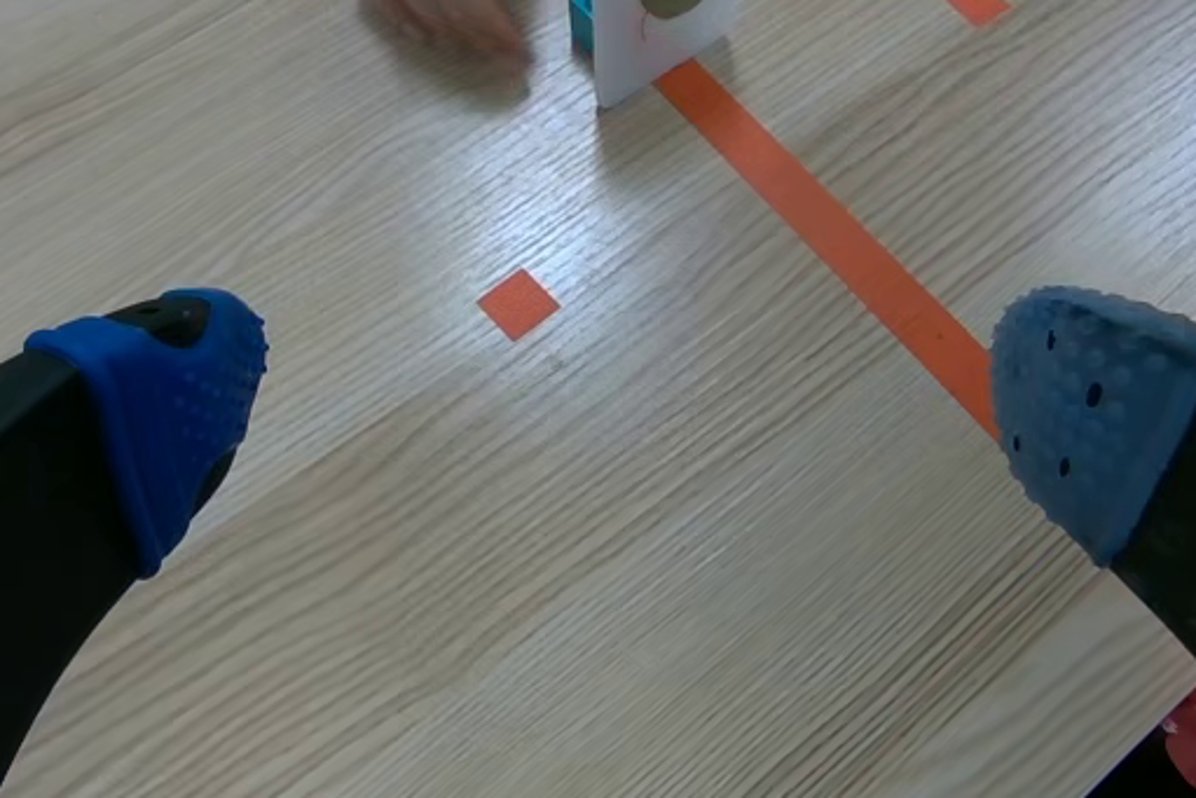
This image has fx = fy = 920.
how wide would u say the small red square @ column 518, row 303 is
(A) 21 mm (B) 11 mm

A

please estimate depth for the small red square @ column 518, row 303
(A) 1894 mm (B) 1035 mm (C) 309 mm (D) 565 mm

C

